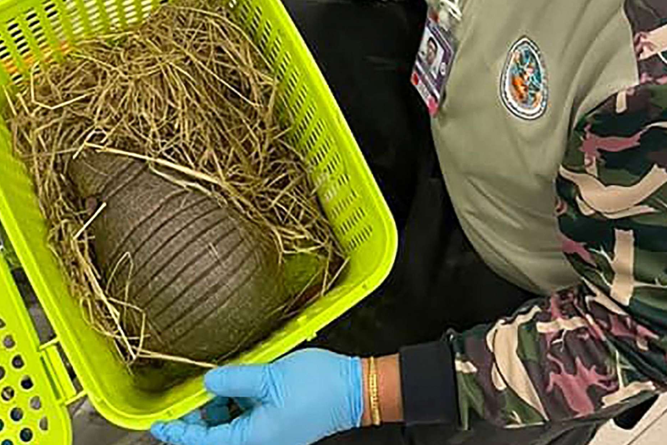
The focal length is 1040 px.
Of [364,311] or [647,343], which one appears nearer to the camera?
[647,343]

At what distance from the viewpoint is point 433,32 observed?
96cm

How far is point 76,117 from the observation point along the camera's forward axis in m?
0.98

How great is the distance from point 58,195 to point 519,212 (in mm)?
420

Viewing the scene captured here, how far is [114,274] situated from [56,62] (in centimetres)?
22

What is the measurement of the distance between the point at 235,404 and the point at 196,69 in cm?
32

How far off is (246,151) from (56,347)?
9.7 inches

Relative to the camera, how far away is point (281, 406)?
0.88 meters

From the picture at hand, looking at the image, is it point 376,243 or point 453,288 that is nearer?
point 376,243

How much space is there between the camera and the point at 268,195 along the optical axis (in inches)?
38.3

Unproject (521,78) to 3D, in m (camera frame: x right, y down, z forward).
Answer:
(0.15, -0.12, 0.84)

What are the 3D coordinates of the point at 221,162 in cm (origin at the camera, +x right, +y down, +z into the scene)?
(-10, -6, 97)

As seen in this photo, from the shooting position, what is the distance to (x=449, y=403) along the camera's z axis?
2.92 feet

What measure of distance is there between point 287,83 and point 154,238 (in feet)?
0.61

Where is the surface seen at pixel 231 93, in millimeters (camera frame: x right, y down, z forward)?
(-98, -125, 1001)

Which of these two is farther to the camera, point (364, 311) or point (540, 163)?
point (364, 311)

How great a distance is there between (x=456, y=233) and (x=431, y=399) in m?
0.20

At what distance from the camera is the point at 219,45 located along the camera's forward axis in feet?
3.22

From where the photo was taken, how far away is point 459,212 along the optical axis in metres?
1.00

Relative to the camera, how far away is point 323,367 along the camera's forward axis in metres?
0.90

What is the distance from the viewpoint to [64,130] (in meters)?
0.96
